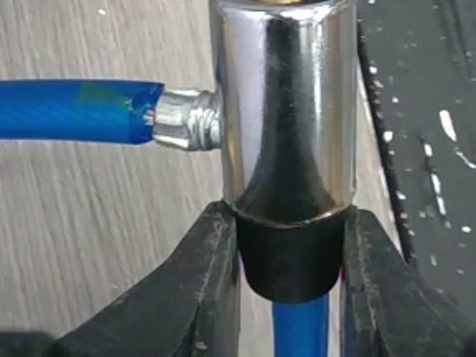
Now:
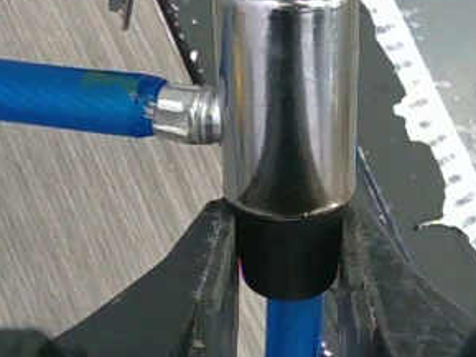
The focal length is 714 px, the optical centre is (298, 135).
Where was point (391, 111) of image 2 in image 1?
out of view
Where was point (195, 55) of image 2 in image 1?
[389, 135]
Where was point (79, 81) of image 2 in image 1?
moved
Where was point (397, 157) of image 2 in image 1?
out of view
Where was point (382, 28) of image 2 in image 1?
out of view
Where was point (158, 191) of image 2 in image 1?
hidden
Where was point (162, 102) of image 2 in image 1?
moved
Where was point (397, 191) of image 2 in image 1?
out of view
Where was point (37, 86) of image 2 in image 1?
moved
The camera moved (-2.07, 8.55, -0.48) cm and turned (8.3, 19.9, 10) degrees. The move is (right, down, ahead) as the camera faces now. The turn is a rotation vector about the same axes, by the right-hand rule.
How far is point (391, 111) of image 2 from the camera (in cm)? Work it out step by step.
In image 1: out of view, so can't triangulate
Estimated depth ≈ 36.2 cm
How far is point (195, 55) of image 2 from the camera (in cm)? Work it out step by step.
In image 1: (389, 135)
Lens distortion: small
Corrected for the turn = (389, 135) rotated by (-8.3, -19.9, -10) degrees = (146, 246)
Parallax in y = 246 − 55 = 191 px
Pixels from centre = 246 − 135 = 111 px
Depth = (focal length × move down − pixels from centre × move ahead) / parallax = (714 × 8.55 − 111 × (-0.48)) / 191 = (6104.7 − (-53.28)) / 191 = 6157.98 / 191 = 32.2 cm
